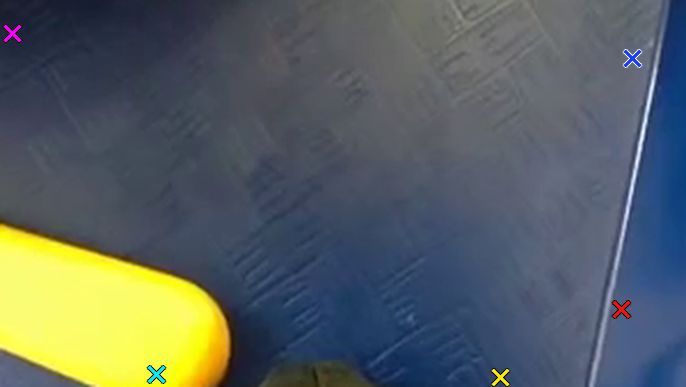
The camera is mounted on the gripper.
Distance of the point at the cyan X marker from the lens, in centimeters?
10.2
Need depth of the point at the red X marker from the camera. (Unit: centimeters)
11.3
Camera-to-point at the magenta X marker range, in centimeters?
11.7
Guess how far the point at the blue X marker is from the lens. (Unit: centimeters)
11.5
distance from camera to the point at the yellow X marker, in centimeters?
11.3
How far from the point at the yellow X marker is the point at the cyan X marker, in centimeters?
5.1
